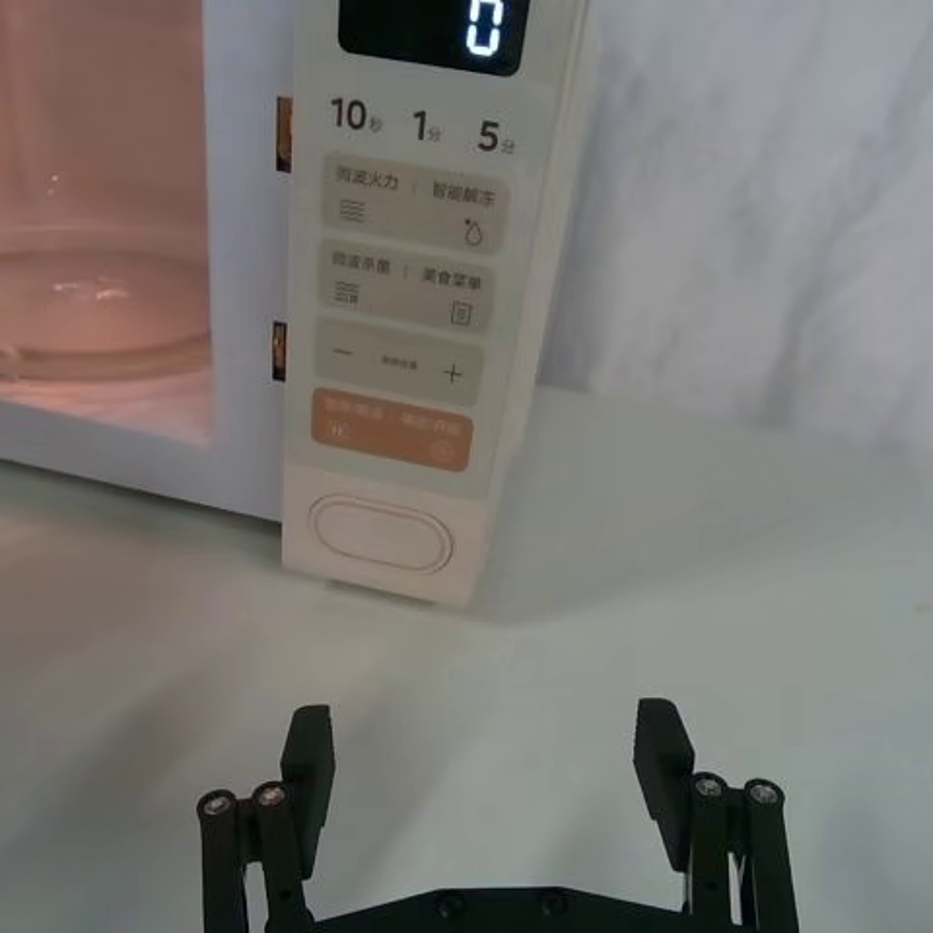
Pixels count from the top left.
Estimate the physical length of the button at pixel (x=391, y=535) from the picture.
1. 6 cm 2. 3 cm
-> 1. 6 cm
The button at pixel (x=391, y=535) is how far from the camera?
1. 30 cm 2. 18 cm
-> 1. 30 cm
